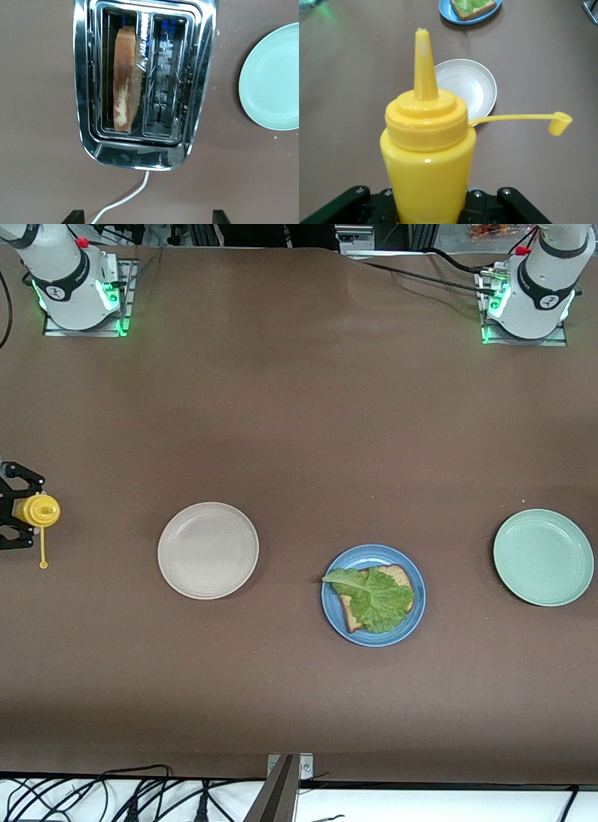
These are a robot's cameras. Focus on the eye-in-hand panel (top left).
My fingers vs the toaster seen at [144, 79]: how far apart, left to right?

left: 11 millimeters

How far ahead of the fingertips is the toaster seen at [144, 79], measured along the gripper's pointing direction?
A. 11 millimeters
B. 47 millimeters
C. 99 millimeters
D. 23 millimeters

C

